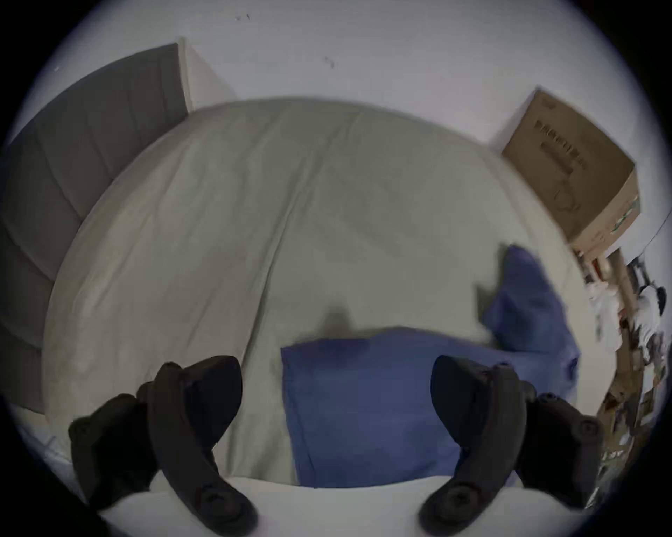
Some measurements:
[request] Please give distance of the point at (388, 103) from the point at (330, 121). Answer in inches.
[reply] Approx. 15.4in
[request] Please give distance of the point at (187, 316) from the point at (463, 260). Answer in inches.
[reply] Approx. 13.3in
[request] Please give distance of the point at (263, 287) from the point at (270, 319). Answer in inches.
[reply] Approx. 1.3in
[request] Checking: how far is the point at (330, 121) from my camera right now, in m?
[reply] Approx. 0.427m
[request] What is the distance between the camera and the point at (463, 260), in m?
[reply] Approx. 0.238m
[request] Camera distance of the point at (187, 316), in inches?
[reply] Approx. 6.4in
